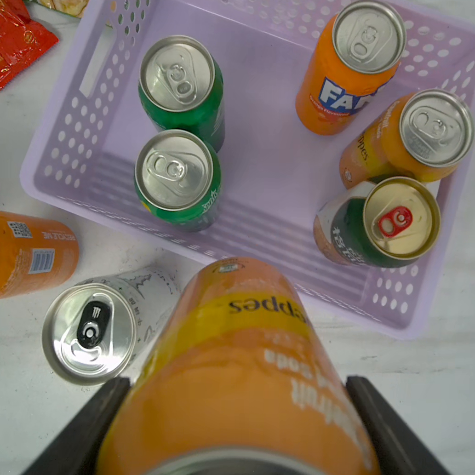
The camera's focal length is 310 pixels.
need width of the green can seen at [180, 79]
6.1 centimetres
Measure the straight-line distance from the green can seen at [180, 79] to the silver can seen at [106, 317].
15.9 centimetres
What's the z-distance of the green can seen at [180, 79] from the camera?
22.6 centimetres
